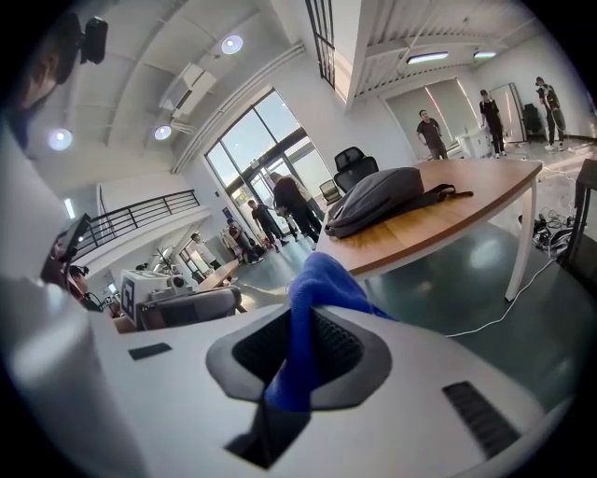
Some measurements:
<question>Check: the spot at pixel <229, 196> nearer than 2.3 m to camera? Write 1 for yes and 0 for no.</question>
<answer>0</answer>
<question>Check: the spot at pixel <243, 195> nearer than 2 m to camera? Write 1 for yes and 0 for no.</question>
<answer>0</answer>
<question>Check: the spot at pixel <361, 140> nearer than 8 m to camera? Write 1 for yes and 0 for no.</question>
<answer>1</answer>
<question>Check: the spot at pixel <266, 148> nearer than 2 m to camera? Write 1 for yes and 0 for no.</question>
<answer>0</answer>
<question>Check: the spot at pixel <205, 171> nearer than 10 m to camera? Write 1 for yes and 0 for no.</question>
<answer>1</answer>
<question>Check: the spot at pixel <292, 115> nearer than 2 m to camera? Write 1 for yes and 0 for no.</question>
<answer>0</answer>
